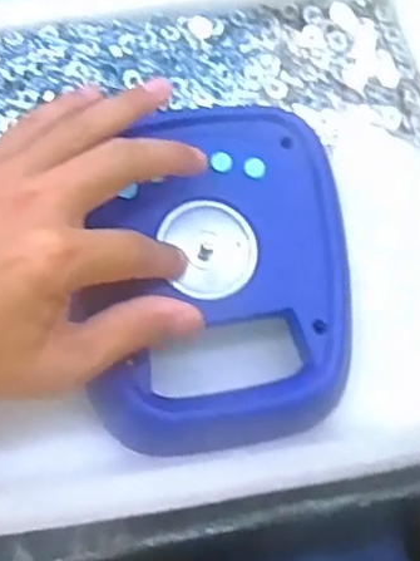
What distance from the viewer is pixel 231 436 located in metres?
0.408

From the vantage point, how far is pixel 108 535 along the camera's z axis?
0.415m

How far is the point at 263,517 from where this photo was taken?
43.2 centimetres

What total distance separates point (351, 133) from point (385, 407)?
0.159 m

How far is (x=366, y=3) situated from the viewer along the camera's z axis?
0.480m

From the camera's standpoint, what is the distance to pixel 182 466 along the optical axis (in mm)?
409

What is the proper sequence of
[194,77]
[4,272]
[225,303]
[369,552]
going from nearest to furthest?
[4,272]
[225,303]
[194,77]
[369,552]

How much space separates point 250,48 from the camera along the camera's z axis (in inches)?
18.10

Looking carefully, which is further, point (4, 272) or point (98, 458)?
point (98, 458)

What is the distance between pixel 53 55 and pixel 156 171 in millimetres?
129

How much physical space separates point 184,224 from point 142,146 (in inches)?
2.60

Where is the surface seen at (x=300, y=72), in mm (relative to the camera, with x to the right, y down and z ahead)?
(56, -129, 463)

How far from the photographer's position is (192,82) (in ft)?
1.480

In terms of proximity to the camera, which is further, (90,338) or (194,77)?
(194,77)

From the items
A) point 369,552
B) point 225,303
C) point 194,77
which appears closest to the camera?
point 225,303

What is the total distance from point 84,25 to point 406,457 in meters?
0.297

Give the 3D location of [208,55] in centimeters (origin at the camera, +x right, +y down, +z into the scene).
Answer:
(0.0, -13.9, 45.6)

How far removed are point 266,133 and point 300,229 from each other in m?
0.056

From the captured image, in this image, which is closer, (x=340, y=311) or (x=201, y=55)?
(x=340, y=311)

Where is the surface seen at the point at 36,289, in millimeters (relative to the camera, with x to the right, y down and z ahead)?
(-71, 4, 311)

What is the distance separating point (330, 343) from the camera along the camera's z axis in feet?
1.316

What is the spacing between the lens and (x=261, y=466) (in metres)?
0.407
